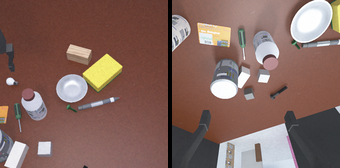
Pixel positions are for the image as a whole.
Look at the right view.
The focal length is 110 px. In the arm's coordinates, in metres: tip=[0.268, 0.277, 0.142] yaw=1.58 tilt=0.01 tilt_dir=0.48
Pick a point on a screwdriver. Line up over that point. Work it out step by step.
Screwdriver: at (242, 40)
Going straight down, the gripper lands at: (244, 41)
Error right in the image ≈ -0.007 m
Error up in the image ≈ 0.005 m
Image right, in the arm's axes = (cos(yaw), sin(yaw)) = (cos(1.58), sin(1.58)) = (-0.009, 1.000)
Image up, in the arm's axes = (-sin(yaw), cos(yaw)) = (-1.000, -0.009)
Move = error right × image right + error up × image up = -0.007 × (-0.009, 1.000) + 0.005 × (-1.000, -0.009) = (-0.005, -0.007) m
New position = tip + move = (0.268, 0.277) + (-0.005, -0.007) = (0.263, 0.270) m
Length of the move = √((-0.005)² + (-0.007)²) = 0.009 m
Already lined up (within 0.02 m)? 0.009 < 0.02, so yes
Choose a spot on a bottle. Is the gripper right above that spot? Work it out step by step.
Bottle: at (265, 50)
Going straight down, the gripper lands at: (244, 41)
Error right in the image ≈ 0.042 m
Error up in the image ≈ 0.016 m (measured in the arm's xy plane; from this camera angle, the point appears below the landing spot)
Image right, in the arm's axes = (cos(yaw), sin(yaw)) = (cos(1.58), sin(1.58)) = (-0.009, 1.000)
Image up, in the arm's axes = (-sin(yaw), cos(yaw)) = (-1.000, -0.009)
Move = error right × image right + error up × image up = 0.042 × (-0.009, 1.000) + 0.016 × (-1.000, -0.009) = (-0.016, 0.042) m
New position = tip + move = (0.268, 0.277) + (-0.016, 0.042) = (0.252, 0.319) m
Length of the move = √((-0.016)² + 0.042²) = 0.045 m
Lined up (within 0.02 m)? 0.045 ≥ 0.02, so no
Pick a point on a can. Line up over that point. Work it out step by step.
Can: at (225, 79)
Going straight down, the gripper lands at: (244, 41)
Error right in the image ≈ -0.048 m
Error up in the image ≈ -0.059 m
Image right, in the arm's axes = (cos(yaw), sin(yaw)) = (cos(1.58), sin(1.58)) = (-0.009, 1.000)
Image up, in the arm's axes = (-sin(yaw), cos(yaw)) = (-1.000, -0.009)
Move = error right × image right + error up × image up = -0.048 × (-0.009, 1.000) + (-0.059) × (-1.000, -0.009) = (0.059, -0.047) m
New position = tip + move = (0.268, 0.277) + (0.059, -0.047) = (0.327, 0.230) m
Length of the move = √(0.059² + (-0.047)²) = 0.075 m
Already lined up (within 0.02 m)? 0.075 ≥ 0.02, so no
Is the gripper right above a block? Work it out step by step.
Block: at (243, 76)
Going straight down, the gripper lands at: (244, 41)
Error right in the image ≈ -0.001 m
Error up in the image ≈ -0.105 m
Image right, in the arm's axes = (cos(yaw), sin(yaw)) = (cos(1.58), sin(1.58)) = (-0.009, 1.000)
Image up, in the arm's axes = (-sin(yaw), cos(yaw)) = (-1.000, -0.009)
Move = error right × image right + error up × image up = -0.001 × (-0.009, 1.000) + (-0.105) × (-1.000, -0.009) = (0.105, 0.000) m
New position = tip + move = (0.268, 0.277) + (0.105, 0.000) = (0.373, 0.277) m
Length of the move = √(0.105² + 0.000²) = 0.105 m
Lined up (within 0.02 m)? 0.105 ≥ 0.02, so no
